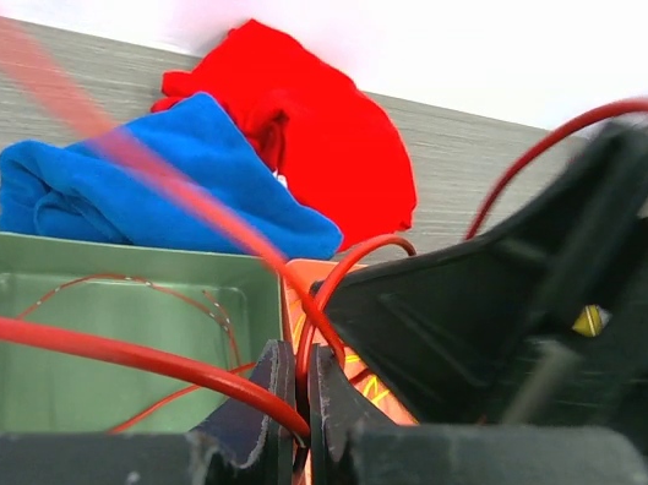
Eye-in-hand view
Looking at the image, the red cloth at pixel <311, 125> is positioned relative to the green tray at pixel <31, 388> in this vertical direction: up.
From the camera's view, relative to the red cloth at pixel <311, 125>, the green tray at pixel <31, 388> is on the left.
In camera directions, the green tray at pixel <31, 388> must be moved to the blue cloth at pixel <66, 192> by 0.021m to the right, 0.123m up and 0.003m forward.
